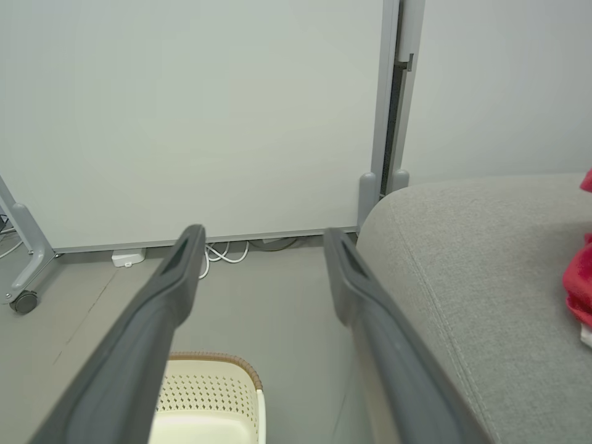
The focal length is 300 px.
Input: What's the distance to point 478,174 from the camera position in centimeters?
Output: 79.2 centimetres.
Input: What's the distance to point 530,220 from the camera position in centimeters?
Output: 36.7 centimetres.
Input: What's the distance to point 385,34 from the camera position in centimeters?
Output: 60.5 centimetres.
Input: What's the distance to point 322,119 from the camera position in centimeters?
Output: 69.1 centimetres.
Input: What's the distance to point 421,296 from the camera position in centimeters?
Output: 32.7 centimetres.
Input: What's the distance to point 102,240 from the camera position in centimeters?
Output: 84.1 centimetres.
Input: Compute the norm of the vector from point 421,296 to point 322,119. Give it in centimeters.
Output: 48.5 centimetres.
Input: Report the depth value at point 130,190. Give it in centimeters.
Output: 75.8 centimetres.
